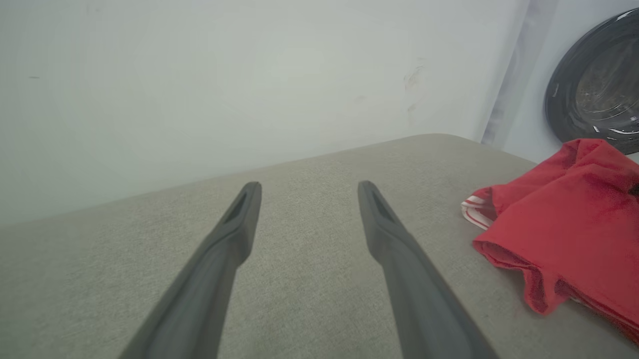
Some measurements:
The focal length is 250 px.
nearest to cam (the spot at [458, 152]|the spot at [569, 49]): The spot at [458, 152]
camera proximity the spot at [472, 97] vs the spot at [173, 164]: The spot at [173, 164]
depth to the spot at [296, 119]: 597 millimeters
the spot at [191, 288] z-depth: 64 millimeters
depth of the spot at [340, 85]: 617 millimeters
